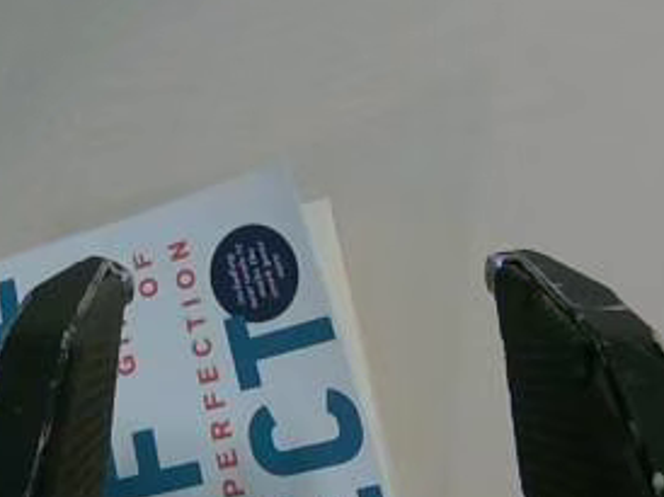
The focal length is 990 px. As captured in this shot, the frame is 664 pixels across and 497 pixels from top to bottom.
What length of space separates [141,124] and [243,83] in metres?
0.052

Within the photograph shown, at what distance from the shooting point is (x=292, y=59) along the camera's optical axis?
1.498ft

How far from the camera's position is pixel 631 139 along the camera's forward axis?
1.332ft

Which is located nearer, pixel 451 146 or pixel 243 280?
pixel 243 280

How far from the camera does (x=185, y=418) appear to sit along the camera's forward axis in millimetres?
352

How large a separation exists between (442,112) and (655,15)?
10.4cm

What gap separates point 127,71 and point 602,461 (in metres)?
0.424

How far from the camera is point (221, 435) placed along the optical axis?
34.8cm

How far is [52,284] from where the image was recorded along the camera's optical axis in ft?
0.322

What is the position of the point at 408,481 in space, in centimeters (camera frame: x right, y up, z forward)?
(2.5, -8.0, 34.9)

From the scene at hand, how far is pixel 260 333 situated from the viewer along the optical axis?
34.9 cm

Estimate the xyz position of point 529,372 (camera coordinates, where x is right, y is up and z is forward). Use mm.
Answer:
(20, -13, 104)

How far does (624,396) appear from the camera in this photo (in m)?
0.083

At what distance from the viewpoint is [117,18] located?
0.496m

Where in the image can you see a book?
(127, 440)

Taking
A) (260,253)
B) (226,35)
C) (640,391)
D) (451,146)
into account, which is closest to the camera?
(640,391)

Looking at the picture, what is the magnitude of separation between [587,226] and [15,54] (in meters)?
0.303

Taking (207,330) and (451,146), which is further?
(451,146)
